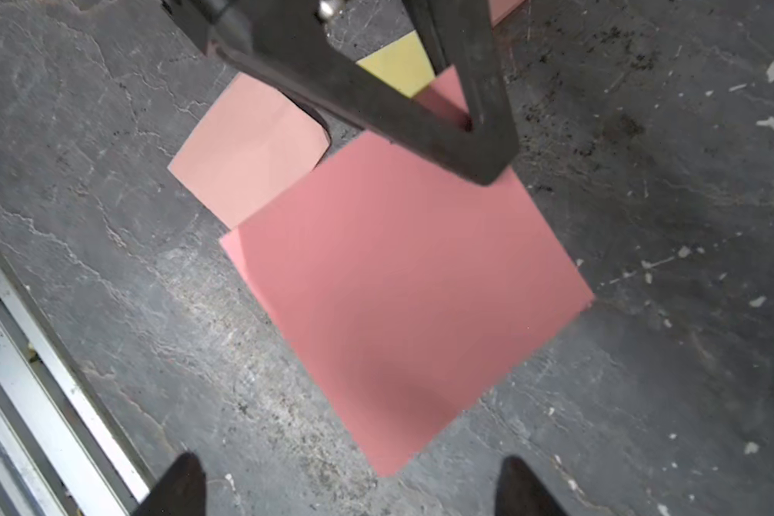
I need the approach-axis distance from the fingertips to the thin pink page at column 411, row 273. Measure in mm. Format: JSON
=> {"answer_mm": 54}
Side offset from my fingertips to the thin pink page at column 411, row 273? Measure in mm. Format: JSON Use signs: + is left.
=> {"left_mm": -14}
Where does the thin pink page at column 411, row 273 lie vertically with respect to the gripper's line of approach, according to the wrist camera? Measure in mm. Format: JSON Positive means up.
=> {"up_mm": 4}
